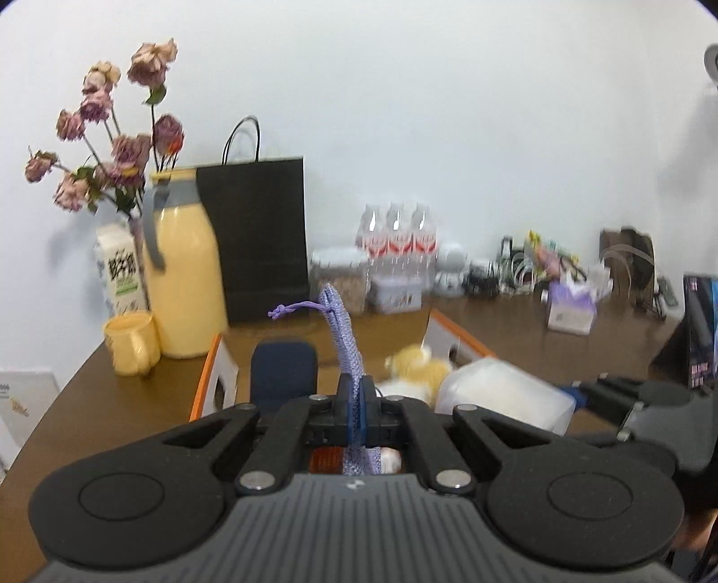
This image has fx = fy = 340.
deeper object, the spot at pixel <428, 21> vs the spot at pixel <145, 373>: the spot at pixel <428, 21>
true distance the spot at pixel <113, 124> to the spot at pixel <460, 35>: 908 millimetres
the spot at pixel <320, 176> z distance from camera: 720 millimetres
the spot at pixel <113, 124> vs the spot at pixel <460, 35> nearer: the spot at pixel <113, 124>
